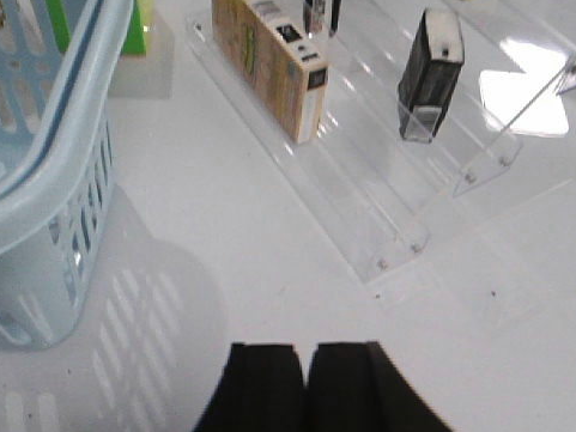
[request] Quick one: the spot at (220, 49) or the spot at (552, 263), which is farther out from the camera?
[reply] Looking at the spot at (552, 263) and the spot at (220, 49), the one further back is the spot at (220, 49).
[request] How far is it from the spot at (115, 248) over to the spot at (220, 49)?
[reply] The actual distance between the spot at (115, 248) and the spot at (220, 49) is close to 0.232 meters.
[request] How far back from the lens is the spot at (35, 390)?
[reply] The spot at (35, 390) lies at roughly 0.373 meters from the camera.
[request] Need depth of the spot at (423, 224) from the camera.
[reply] From where the picture was taken, the spot at (423, 224) is about 0.473 meters away.
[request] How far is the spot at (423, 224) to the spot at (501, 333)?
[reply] The distance of the spot at (423, 224) from the spot at (501, 333) is about 0.103 meters.
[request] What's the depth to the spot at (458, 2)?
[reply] Along the camera's viewing axis, the spot at (458, 2) is 0.415 meters out.
